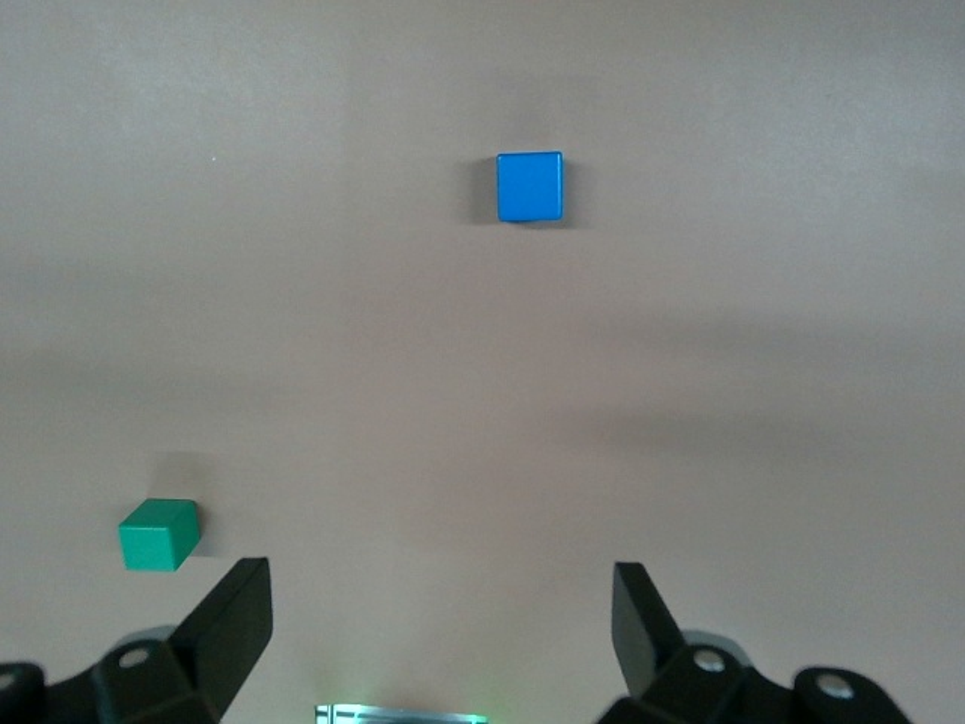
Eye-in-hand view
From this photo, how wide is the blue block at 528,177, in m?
0.05 metres

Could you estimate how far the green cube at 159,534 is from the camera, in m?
0.54 metres

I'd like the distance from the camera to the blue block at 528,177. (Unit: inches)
17 inches

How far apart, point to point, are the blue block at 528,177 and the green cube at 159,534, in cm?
46 centimetres

